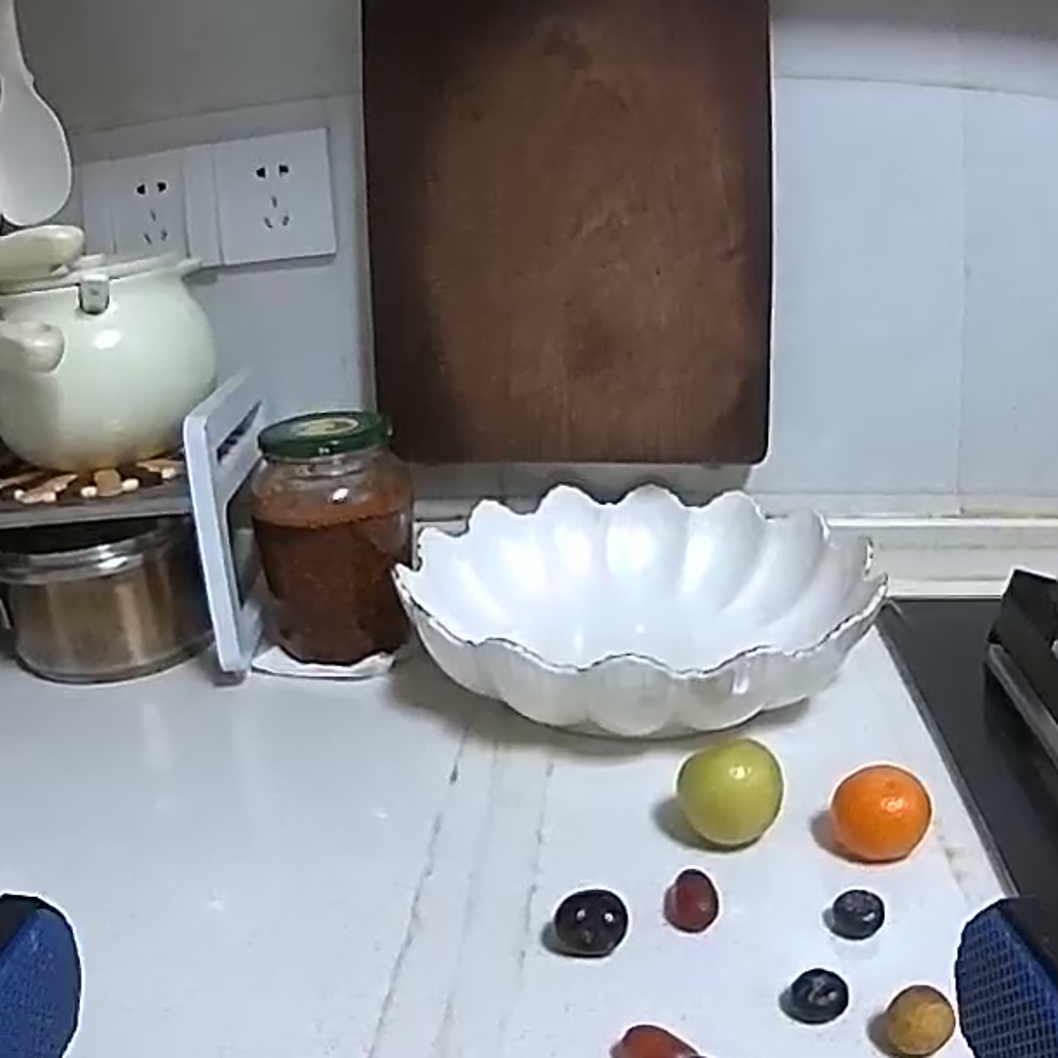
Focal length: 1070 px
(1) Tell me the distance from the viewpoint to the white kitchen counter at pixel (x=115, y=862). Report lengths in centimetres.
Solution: About 47.2cm from the camera.
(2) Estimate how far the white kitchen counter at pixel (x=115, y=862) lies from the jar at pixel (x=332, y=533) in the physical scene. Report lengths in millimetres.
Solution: Close to 236mm.
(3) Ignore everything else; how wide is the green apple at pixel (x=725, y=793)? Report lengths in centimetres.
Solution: Approximately 4.8cm.
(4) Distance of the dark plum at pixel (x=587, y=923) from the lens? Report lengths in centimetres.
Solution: That's 39.9cm.
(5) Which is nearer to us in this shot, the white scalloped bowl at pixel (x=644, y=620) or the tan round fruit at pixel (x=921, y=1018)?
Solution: The tan round fruit, I think.
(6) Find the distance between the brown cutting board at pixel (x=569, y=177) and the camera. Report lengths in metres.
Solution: 0.653m.
